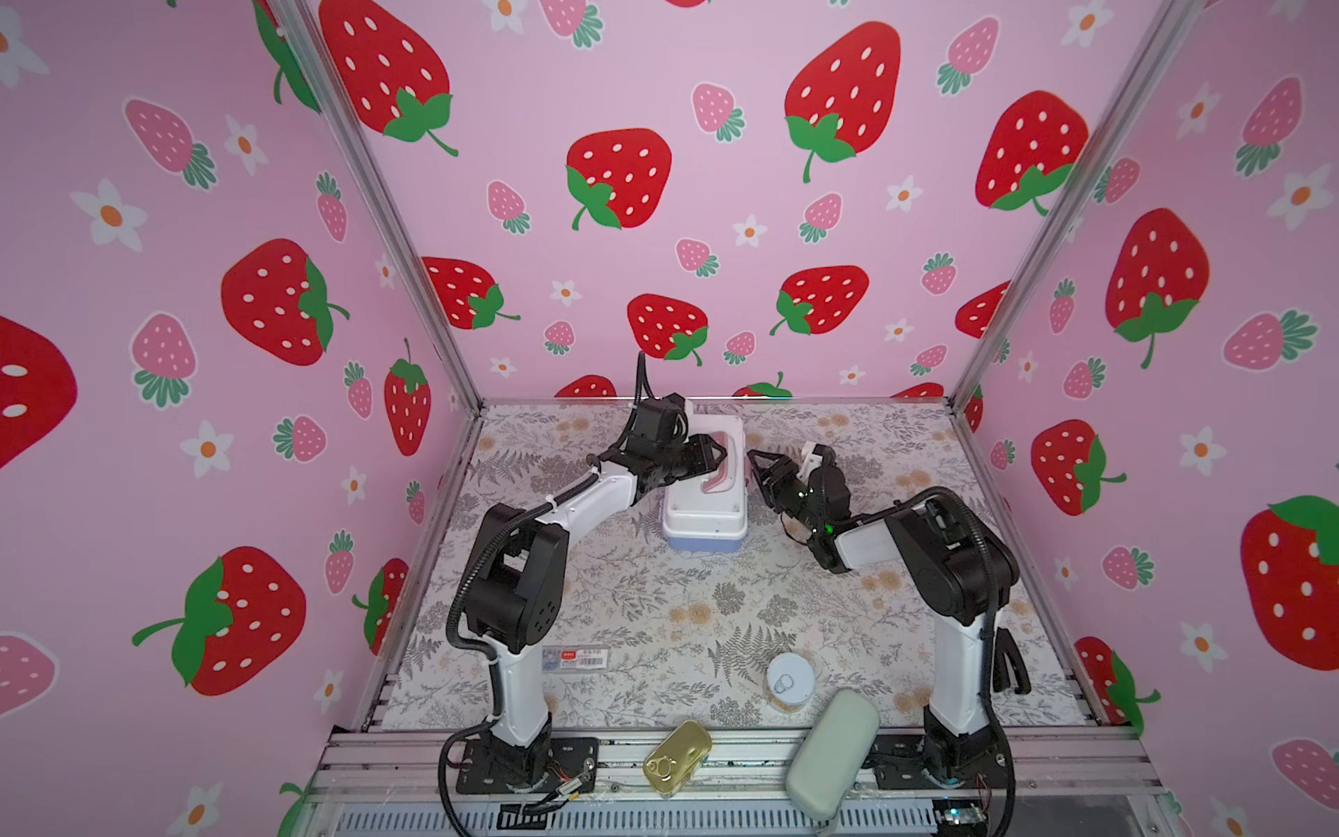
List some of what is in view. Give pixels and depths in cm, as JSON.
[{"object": "aluminium front rail frame", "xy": [372, 781], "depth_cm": 75.1}, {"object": "gold sardine tin", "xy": [676, 759], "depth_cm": 72.2}, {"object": "grey green glasses case", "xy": [828, 762], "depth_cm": 73.0}]
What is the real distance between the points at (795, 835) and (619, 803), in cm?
25.0
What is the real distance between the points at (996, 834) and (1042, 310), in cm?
88.5
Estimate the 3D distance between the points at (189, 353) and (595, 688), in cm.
69.2
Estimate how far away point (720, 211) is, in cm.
93.2
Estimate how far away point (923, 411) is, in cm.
122.9
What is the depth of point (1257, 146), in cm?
60.6
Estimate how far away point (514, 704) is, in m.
0.593
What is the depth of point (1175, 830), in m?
0.725
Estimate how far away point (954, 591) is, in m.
0.542
